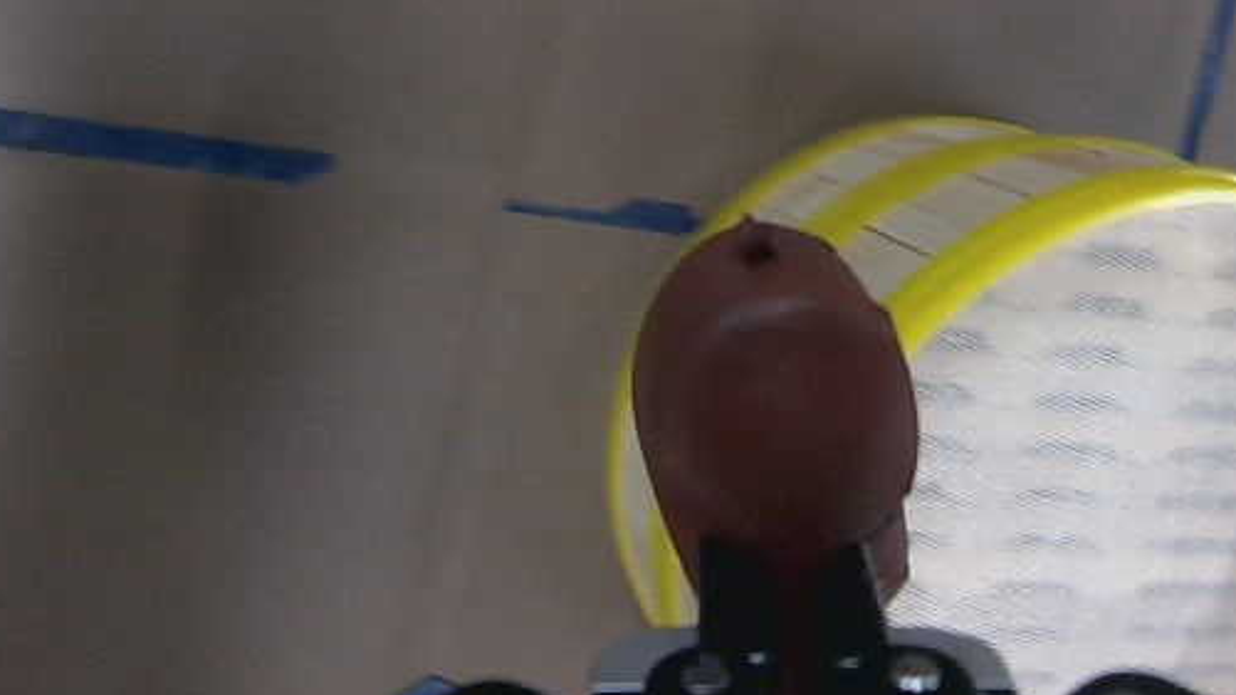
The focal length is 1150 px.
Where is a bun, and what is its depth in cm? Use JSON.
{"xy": [777, 411], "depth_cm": 12.4}
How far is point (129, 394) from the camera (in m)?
0.328
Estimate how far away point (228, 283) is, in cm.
33.2
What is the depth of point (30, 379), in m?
0.320
